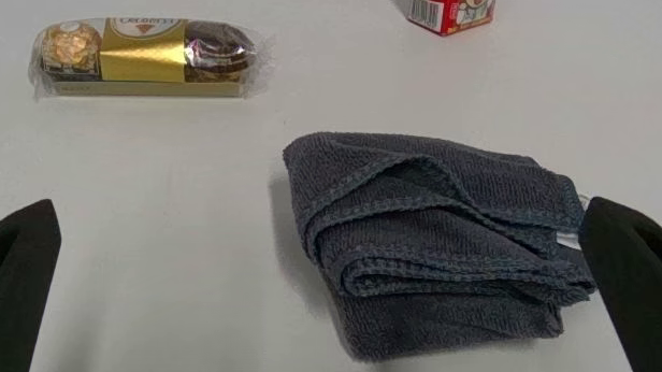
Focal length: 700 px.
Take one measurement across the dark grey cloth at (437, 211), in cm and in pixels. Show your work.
Real size ~ 7.8 cm
Opposite edges: (427, 137), (456, 346)
Size in the image = sqrt((456 - 427)**2 + (346 - 137)**2) = 211 px
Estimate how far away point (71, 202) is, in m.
0.30
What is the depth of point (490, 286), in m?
0.23
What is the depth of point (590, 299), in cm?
26.2
